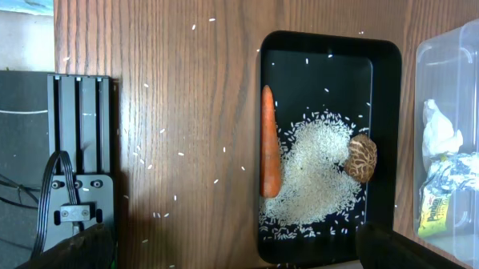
Prompt: Along the gripper's axis, how far is the shallow black rectangular tray at 353,66 ahead of the jaws? Measure in centimetres. Digits only.
Response: 28.9

Prompt: what's the side-to-side gap from the fingers to the carrot at 271,162
Measure in centimetres. Digits only. Count right as positive.
Response: 4.3

Prompt: What's the left-right and up-down distance between where the gripper is pointing and the shallow black rectangular tray at 353,66? Measure in centimetres. Digits only. Count right and up as positive.
Response: 15.9, 1.3

Prompt: If the hand keeps moving straight where it points, how far until the fingertips are level with the carrot at 271,162? Measure in centimetres. Digits only.
Response: 19.8

